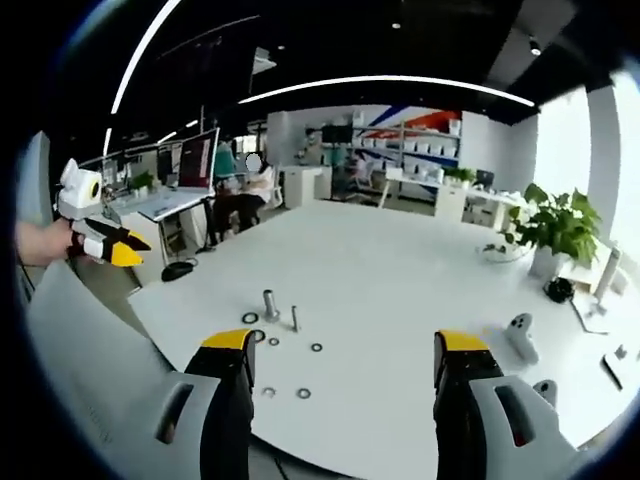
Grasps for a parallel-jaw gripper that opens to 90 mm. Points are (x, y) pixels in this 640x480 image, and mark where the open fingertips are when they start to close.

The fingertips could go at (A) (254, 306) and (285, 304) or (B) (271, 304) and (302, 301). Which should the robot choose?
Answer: A

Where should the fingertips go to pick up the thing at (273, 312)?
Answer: [[256, 304], [283, 304]]

